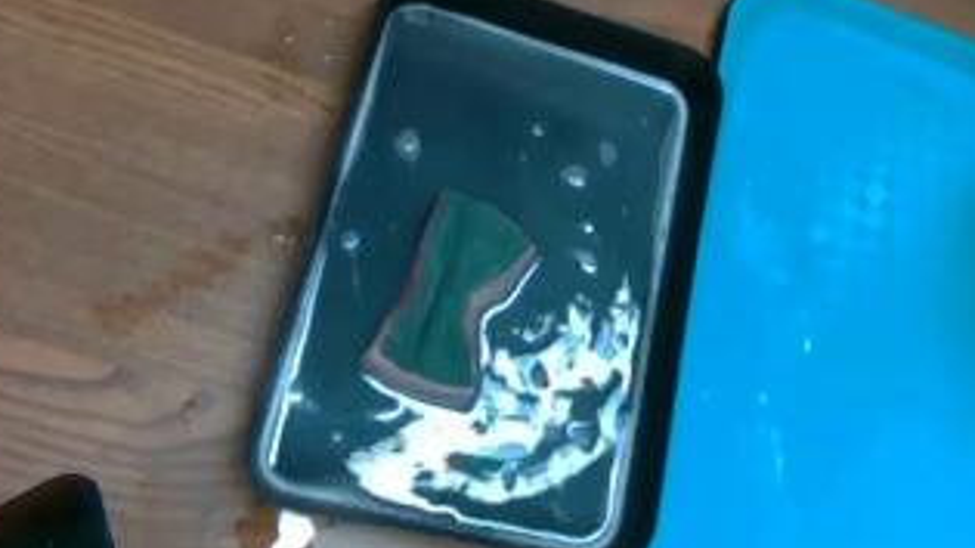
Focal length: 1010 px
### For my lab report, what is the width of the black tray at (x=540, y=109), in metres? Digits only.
0.189

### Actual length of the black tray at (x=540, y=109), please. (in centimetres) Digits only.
26.8

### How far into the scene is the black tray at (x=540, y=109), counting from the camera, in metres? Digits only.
0.539

